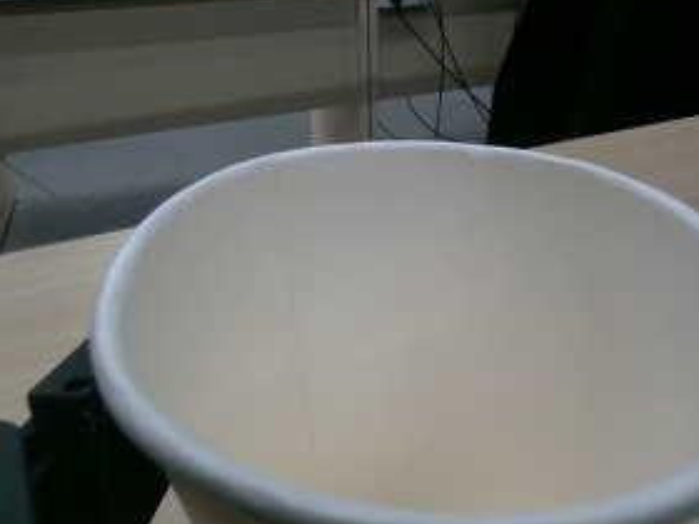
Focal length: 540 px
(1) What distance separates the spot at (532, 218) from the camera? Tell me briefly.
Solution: About 0.4ft from the camera.
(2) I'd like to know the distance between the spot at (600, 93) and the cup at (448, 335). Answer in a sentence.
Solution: It's about 4.0ft.
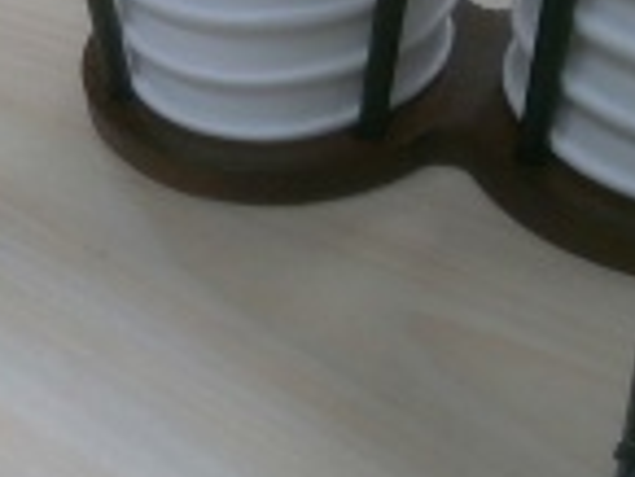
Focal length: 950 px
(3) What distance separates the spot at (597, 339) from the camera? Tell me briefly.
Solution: About 0.7ft from the camera.
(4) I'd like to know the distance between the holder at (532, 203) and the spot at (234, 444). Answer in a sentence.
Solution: It's about 0.3ft.
